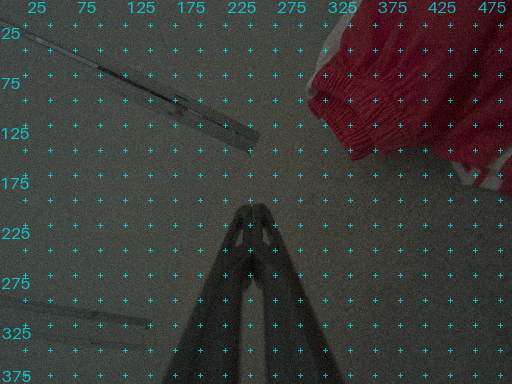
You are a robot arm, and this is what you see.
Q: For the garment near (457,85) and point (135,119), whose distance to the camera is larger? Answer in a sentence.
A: Out of the garment near (457,85) and point (135,119), the one further from the camera is point (135,119).
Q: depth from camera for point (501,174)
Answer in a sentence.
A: The camera sees point (501,174) at a depth of 0.131 m.
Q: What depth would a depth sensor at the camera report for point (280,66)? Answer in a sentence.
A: The image puts point (280,66) at a depth of 0.673 m.
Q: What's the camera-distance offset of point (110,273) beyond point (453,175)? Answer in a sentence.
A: Point (110,273) is farther from the camera than point (453,175) by 0.834 m.
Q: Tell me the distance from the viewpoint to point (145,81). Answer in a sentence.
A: From where the picture was taken, point (145,81) is about 0.639 m away.
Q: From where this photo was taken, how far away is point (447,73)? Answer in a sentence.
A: The z-distance from the camera to point (447,73) is 0.118 m.
